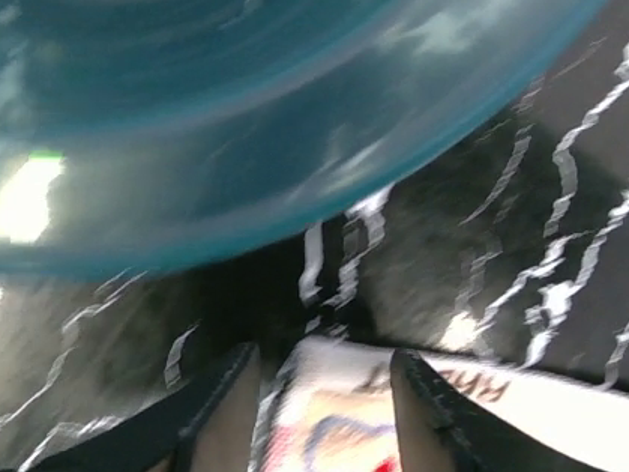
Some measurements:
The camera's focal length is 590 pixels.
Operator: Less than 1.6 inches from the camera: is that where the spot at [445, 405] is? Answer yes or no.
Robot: no
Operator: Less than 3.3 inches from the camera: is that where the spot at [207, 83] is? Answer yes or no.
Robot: no
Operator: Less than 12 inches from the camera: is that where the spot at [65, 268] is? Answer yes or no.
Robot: yes
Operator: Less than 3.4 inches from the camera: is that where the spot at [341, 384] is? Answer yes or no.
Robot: no
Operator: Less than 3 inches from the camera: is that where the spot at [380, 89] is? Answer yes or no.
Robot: no
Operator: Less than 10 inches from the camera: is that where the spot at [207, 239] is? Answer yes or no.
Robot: yes
